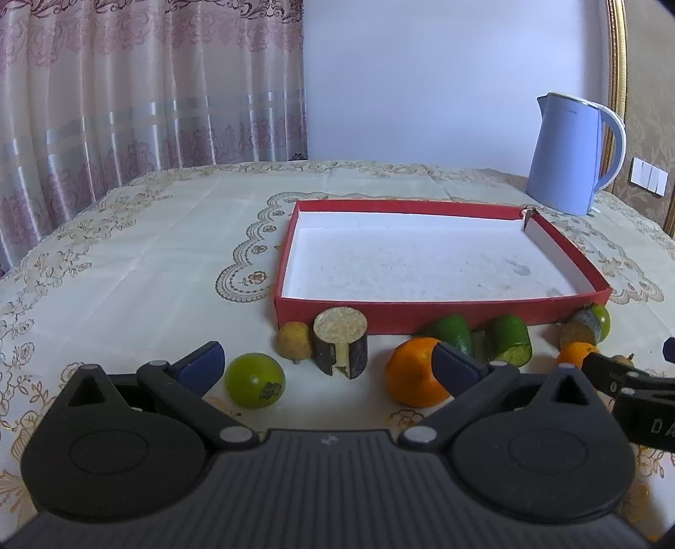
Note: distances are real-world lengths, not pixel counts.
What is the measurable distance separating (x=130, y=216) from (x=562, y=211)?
78.7 centimetres

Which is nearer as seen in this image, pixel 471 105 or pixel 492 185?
pixel 492 185

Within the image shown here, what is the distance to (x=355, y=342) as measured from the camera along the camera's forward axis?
0.600 feet

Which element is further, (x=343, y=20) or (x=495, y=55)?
(x=343, y=20)

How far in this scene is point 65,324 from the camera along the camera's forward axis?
22.3cm

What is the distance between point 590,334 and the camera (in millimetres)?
176

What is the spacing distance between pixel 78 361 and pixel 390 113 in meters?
1.265

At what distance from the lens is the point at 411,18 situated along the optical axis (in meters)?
0.895

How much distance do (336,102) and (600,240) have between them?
113.9 centimetres

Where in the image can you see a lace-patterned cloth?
(126, 254)

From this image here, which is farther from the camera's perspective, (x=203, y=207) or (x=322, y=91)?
(x=322, y=91)

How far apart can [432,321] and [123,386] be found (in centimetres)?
19.4

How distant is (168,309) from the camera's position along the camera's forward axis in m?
0.254

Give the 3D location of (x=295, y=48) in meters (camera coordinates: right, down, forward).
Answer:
(-0.149, -0.954, 1.125)

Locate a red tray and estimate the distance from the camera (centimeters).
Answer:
[422,313], 21.4 centimeters

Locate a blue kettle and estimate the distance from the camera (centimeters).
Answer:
[570, 154], 44.0 centimeters

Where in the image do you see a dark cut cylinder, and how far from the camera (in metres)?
(340, 347), 0.183 metres

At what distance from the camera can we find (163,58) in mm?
696

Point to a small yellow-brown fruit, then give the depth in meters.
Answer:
(294,340), 0.202 meters

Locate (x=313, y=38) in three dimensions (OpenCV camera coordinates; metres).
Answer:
(-0.067, -0.984, 1.093)

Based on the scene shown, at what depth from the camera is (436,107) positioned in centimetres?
105.1

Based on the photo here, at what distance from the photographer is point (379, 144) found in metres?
1.230
